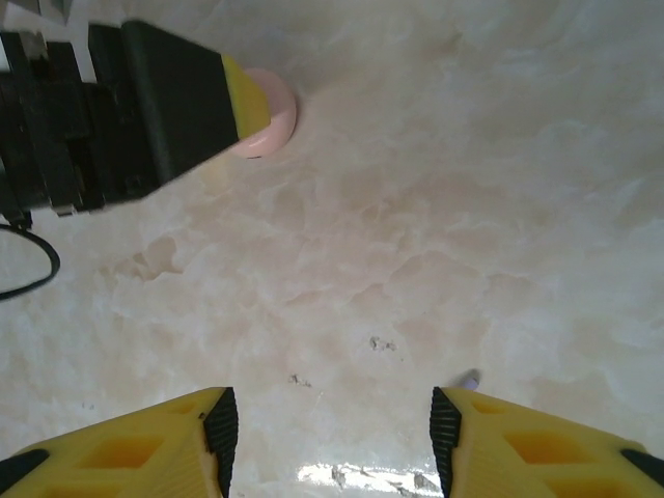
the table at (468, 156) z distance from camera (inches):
8
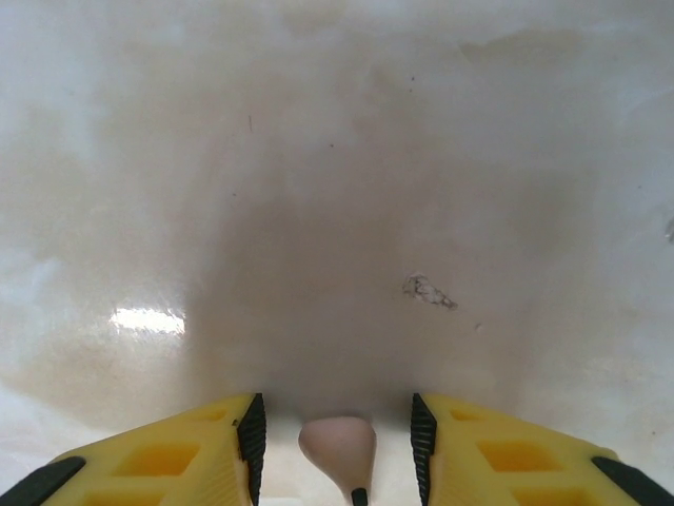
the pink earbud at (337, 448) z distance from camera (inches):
3
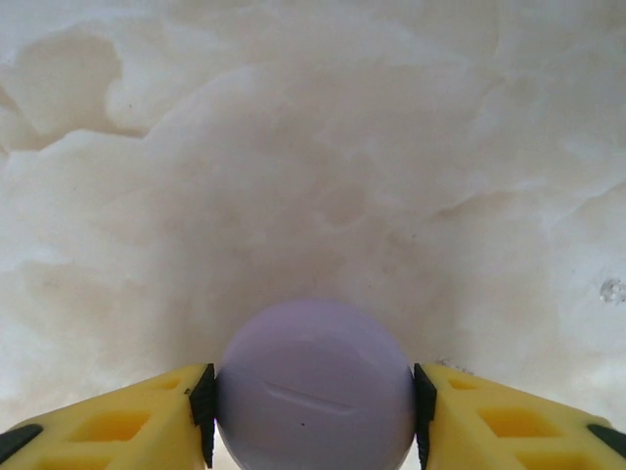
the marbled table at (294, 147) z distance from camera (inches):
4
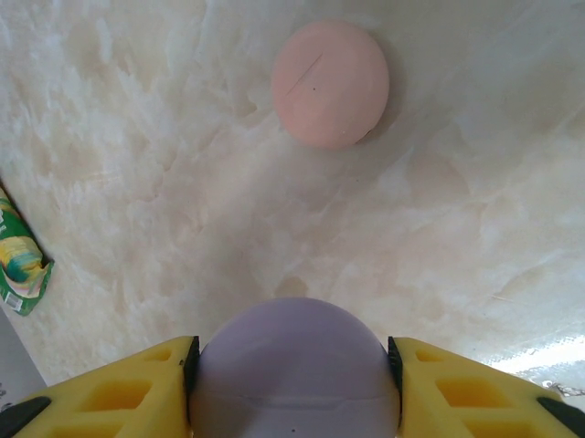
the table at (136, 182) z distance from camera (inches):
10
